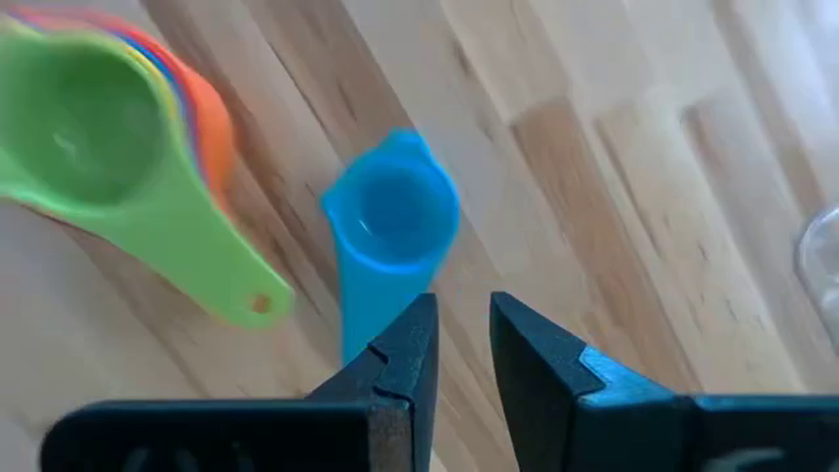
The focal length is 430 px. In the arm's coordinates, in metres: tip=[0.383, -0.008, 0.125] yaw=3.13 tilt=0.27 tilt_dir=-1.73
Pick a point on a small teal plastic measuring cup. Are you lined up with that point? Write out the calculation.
Small teal plastic measuring cup: at (388, 224)
Going straight down, the gripper lands at: (442, 256)
Error right in the image ≈ -0.027 m
Error up in the image ≈ 0.016 m
Image right, in the arm's axes = (cos(yaw), sin(yaw)) = (cos(3.13), sin(3.13)) = (-1.000, 0.012)
Image up, in the arm's axes = (-sin(yaw), cos(yaw)) = (-0.012, -1.000)
Move = error right × image right + error up × image up = -0.027 × (-1.000, 0.012) + 0.016 × (-0.012, -1.000) = (0.027, -0.016) m
Target = tip + move = (0.383, -0.008) + (0.027, -0.016) = (0.410, -0.024) m
Length of the move = √(0.027² + (-0.016)²) = 0.031 m
Lined up (within 0.02 m)? 0.031 ≥ 0.02, so no
